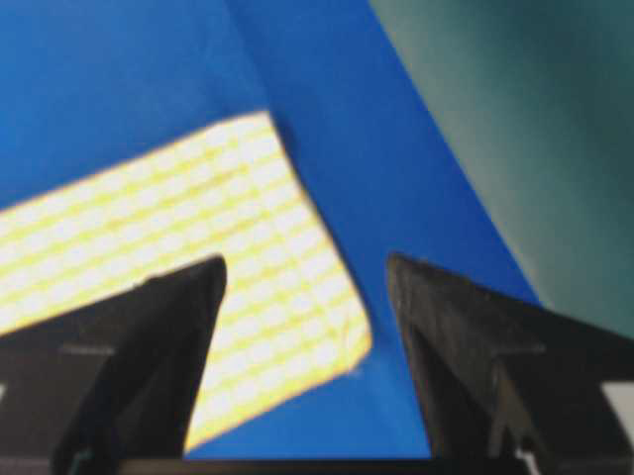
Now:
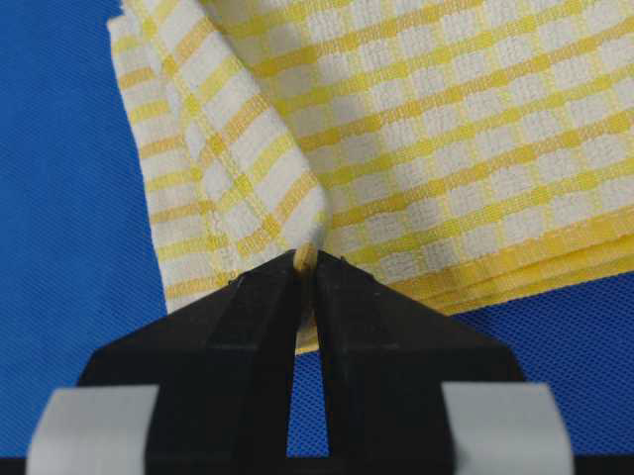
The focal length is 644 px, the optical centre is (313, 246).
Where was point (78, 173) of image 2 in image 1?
out of view
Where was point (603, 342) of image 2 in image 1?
out of view
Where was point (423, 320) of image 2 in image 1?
on the gripper
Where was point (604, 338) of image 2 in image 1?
out of view
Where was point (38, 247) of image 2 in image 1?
out of view
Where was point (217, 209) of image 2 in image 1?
out of view
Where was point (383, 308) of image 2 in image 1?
on the gripper
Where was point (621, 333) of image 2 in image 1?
out of view
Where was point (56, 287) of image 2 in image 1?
out of view
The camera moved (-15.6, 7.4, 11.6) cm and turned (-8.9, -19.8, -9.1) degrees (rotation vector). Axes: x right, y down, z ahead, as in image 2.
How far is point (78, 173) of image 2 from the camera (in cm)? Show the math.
In image 1: out of view, so can't triangulate
Estimated depth ≈ 24.1 cm
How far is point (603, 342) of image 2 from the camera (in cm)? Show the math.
In image 1: out of view, so can't triangulate
Estimated depth ≈ 18.9 cm
